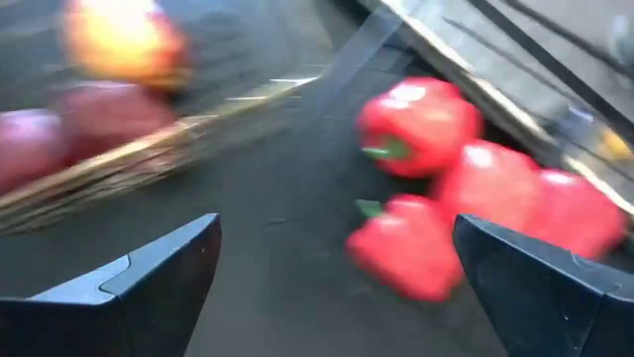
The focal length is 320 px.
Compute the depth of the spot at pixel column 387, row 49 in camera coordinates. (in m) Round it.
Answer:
0.35 m.
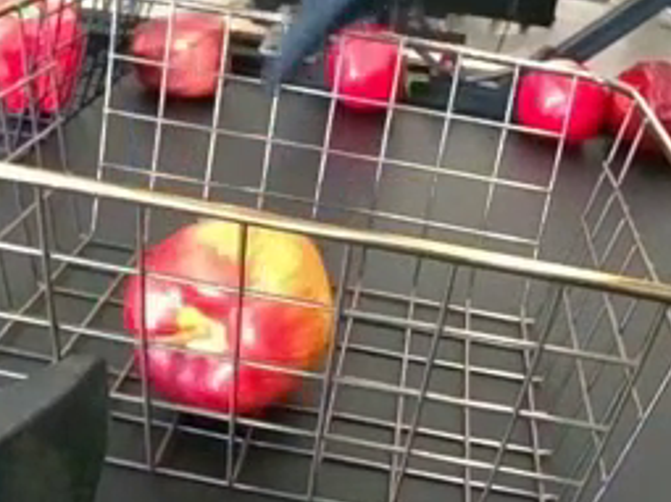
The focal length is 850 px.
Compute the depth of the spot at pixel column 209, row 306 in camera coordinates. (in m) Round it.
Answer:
0.31 m.
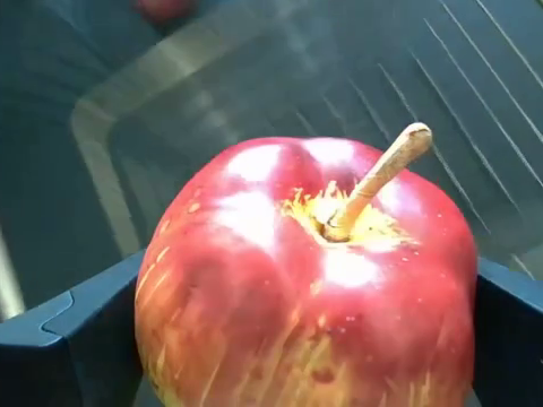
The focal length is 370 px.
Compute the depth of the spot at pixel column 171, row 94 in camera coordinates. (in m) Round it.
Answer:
0.41 m.
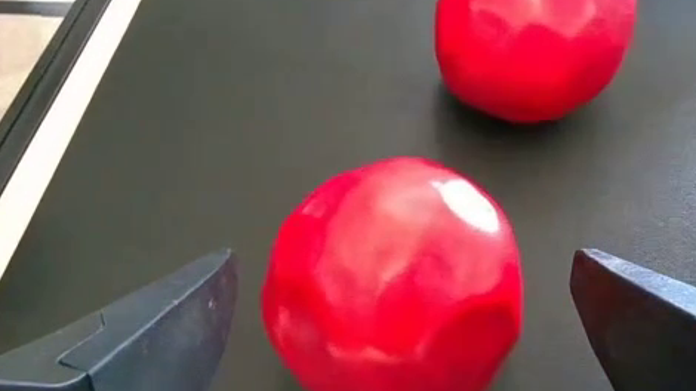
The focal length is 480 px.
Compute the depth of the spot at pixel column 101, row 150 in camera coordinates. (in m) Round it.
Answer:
0.21 m.
